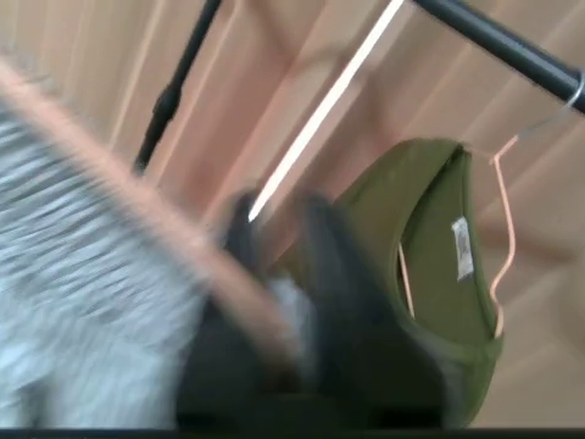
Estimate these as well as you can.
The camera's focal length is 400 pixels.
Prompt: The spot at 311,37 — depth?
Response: 55.9 cm.

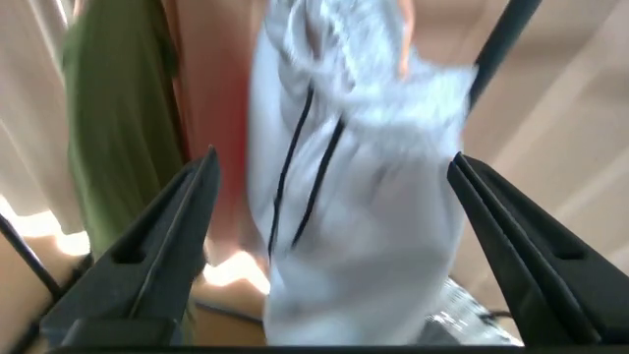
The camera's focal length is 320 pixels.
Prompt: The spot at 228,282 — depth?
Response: 99.3 cm.

